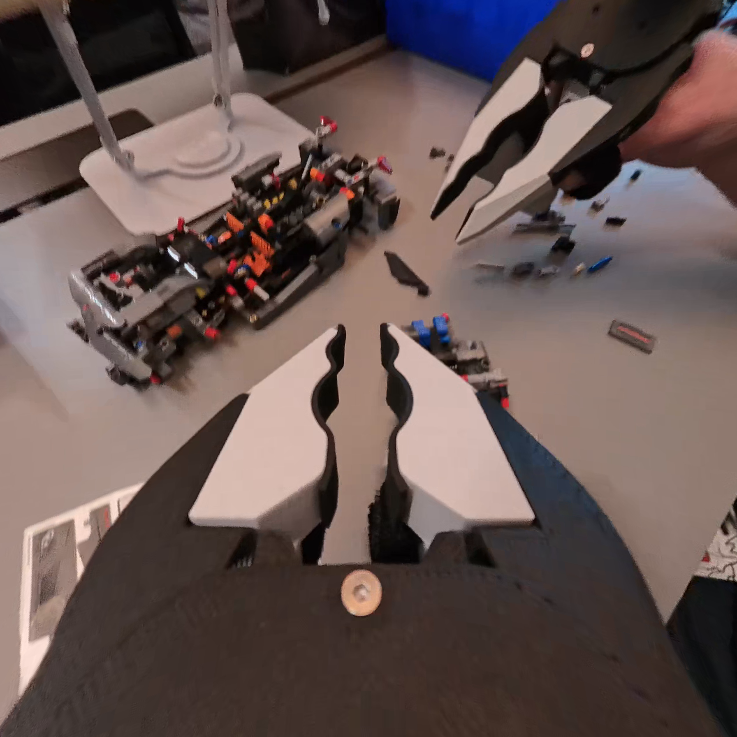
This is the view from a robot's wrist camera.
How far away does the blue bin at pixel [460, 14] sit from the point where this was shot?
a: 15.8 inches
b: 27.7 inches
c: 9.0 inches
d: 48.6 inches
a
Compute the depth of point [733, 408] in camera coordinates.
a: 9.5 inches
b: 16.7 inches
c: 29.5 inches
a
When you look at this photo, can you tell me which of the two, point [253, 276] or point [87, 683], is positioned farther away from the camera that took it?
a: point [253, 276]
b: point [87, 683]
a
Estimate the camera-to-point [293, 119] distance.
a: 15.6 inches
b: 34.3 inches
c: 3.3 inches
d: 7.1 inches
a
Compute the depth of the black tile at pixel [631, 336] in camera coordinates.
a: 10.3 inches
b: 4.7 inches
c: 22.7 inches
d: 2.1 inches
a
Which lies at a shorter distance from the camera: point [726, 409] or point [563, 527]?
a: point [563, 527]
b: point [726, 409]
a
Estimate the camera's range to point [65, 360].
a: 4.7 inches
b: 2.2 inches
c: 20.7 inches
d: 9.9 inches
d
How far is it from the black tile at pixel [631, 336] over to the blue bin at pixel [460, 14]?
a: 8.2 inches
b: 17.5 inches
b
